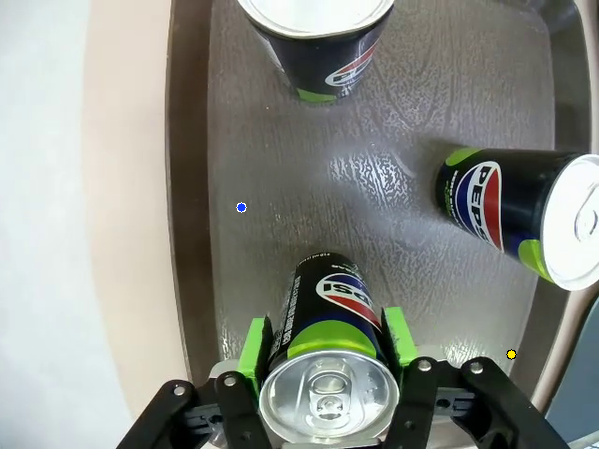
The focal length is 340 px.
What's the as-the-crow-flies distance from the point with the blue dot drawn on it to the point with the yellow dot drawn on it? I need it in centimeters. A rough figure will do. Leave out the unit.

25

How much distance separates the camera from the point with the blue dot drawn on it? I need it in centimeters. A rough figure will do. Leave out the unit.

22

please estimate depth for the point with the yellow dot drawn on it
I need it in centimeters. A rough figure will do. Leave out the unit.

24

